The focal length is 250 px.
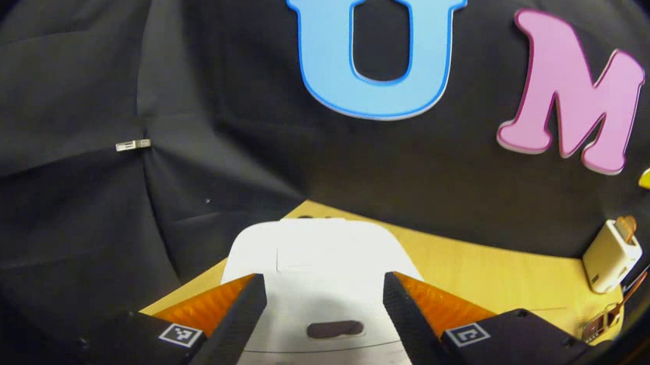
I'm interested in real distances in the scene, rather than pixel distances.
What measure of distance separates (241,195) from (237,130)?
250 millimetres

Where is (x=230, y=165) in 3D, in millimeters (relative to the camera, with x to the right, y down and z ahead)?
(-291, -55, 718)

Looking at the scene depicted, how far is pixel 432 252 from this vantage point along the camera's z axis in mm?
561

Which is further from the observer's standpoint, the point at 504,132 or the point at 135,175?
the point at 135,175

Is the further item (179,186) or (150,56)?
(179,186)

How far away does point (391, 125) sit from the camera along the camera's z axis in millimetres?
457

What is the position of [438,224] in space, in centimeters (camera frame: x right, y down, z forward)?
(28.6, 12.5, 57.3)

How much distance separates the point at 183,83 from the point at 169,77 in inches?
2.03

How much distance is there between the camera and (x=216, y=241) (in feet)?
2.672

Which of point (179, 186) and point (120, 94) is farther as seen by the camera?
point (179, 186)

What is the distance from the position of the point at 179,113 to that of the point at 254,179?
333mm

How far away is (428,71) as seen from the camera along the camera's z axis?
36.2 centimetres

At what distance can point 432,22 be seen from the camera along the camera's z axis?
0.303 meters

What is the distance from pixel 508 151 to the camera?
0.375 metres

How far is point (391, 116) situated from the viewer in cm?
43.8

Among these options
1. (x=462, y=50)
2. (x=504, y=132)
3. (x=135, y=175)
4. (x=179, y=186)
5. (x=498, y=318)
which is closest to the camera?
(x=498, y=318)

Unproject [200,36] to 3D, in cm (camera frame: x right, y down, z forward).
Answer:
(-34.6, -44.7, 50.2)

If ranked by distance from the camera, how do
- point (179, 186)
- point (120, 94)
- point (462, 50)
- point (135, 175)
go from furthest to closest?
point (179, 186), point (135, 175), point (120, 94), point (462, 50)

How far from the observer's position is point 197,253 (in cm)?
78.6

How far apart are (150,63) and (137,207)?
0.499 meters

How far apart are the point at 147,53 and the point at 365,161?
2.368ft

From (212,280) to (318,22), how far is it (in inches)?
25.10

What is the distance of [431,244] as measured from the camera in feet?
1.920
